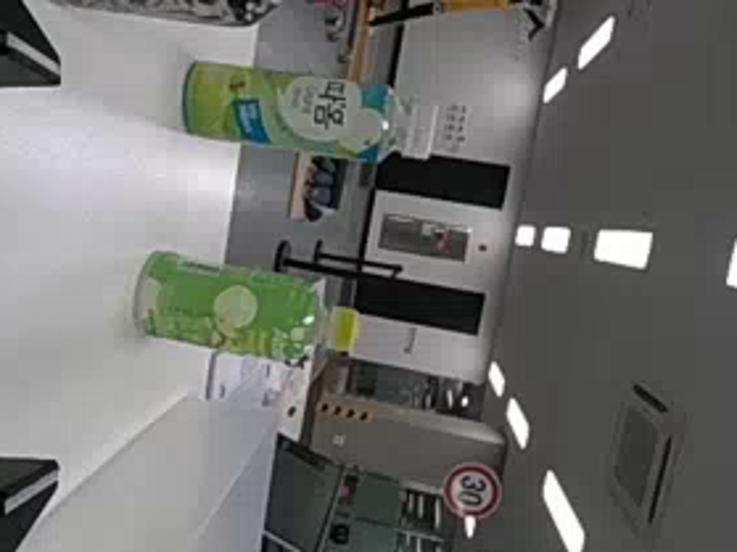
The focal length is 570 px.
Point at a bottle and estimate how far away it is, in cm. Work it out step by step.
Location: (326, 117)
Edges: (183, 98), (434, 131)
Span in pixels = √((434 − 183)² + (131 − 98)²) = 253 px
Actual span ≈ 18.1 cm
Distance = focal length × actual span / span in pixels = 570 × 18.1 / 253 = 40.8 cm
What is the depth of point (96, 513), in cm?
32.5
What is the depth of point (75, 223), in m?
0.31
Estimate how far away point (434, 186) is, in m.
9.71
